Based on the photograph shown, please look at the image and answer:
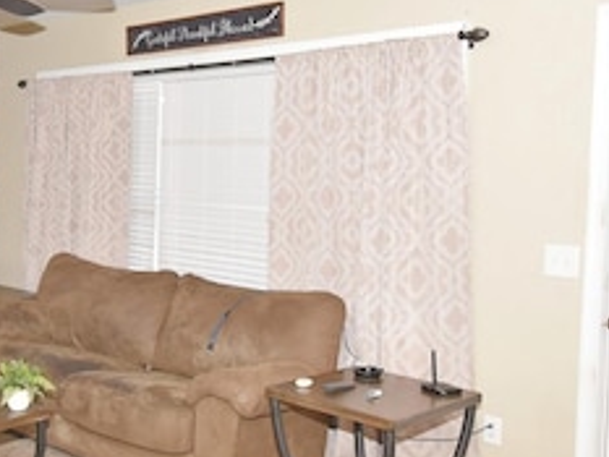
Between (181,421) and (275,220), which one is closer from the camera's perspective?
(181,421)

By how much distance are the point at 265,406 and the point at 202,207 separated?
1637 millimetres

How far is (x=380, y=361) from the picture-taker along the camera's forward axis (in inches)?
164

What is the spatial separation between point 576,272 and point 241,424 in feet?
4.84

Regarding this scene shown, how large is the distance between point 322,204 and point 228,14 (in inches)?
48.6

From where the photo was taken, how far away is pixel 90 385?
158 inches

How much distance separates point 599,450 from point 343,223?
4.63 ft

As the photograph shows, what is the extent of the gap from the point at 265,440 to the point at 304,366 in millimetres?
366

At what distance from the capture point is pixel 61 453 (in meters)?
4.37

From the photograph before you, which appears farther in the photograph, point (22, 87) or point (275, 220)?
point (22, 87)

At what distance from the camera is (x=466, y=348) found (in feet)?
13.2

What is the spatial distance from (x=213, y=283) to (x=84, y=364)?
2.63 feet

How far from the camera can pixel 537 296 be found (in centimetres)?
392

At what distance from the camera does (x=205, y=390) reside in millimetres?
3637

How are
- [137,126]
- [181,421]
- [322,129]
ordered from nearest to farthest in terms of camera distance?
[181,421] < [322,129] < [137,126]

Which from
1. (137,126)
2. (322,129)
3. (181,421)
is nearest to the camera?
(181,421)

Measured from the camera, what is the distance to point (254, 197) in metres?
4.77

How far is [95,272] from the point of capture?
199 inches

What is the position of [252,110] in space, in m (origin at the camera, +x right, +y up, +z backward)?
(-0.30, 0.64, -4.76)

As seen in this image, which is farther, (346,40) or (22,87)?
(22,87)

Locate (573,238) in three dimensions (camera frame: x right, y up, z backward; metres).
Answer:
(1.04, -0.04, -3.82)

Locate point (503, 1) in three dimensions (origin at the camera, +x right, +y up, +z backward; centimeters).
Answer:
(80, 96, -393)

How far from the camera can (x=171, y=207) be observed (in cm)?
515
